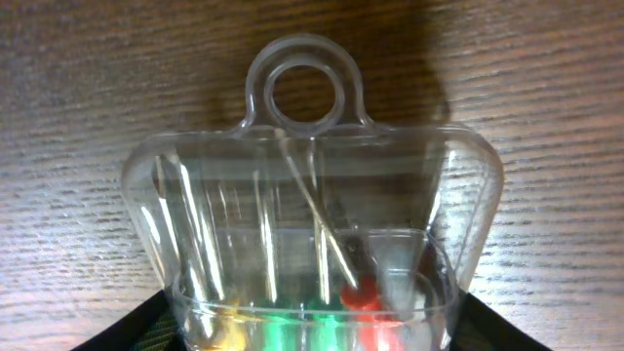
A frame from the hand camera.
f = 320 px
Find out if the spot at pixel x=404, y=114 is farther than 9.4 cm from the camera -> no
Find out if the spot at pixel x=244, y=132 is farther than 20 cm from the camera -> no
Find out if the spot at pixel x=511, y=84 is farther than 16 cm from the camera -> no
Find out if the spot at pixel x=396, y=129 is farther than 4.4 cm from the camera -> yes
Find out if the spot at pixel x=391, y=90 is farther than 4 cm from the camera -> yes
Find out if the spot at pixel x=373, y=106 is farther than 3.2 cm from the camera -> yes
